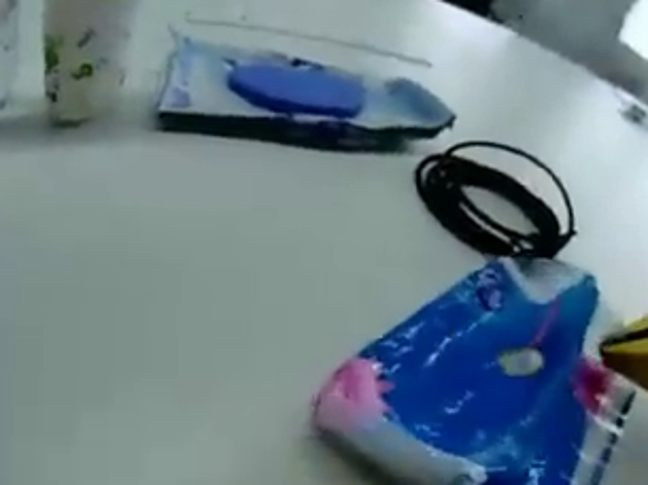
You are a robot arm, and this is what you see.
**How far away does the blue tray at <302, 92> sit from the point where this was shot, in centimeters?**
31.2 centimeters

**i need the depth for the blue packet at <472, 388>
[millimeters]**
142 millimeters

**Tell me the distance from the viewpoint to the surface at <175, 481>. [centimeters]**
12.2 centimeters

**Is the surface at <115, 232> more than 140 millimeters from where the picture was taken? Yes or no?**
yes

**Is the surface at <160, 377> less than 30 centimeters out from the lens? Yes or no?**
yes

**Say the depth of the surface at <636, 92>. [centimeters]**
209.2 centimeters

